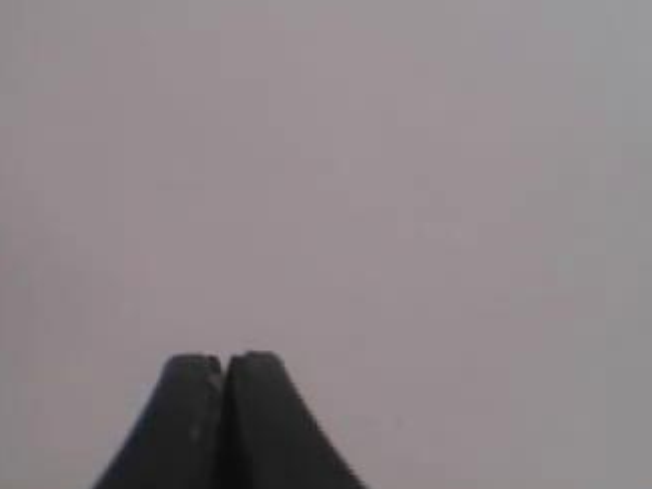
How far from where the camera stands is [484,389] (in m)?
0.691

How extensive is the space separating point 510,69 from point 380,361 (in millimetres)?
209

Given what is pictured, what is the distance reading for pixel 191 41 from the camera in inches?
23.52

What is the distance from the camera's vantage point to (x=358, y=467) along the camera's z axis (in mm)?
703

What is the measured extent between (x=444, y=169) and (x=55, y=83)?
0.824 ft

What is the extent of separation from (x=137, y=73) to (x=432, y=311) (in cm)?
24.8

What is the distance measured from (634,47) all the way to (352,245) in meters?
0.213

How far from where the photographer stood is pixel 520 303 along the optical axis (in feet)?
2.205

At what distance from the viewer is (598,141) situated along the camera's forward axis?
64.3 cm

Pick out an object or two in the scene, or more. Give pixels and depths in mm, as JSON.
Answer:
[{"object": "pale wall", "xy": [221, 11], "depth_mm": 595}]

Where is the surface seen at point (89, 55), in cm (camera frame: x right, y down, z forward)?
(-14.5, -11.6, 59.2)

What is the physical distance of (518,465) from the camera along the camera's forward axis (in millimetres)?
715

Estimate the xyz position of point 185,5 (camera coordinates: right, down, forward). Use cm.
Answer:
(-8.5, -14.7, 59.1)

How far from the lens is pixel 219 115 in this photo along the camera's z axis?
0.613 metres

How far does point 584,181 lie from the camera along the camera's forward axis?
0.650 m
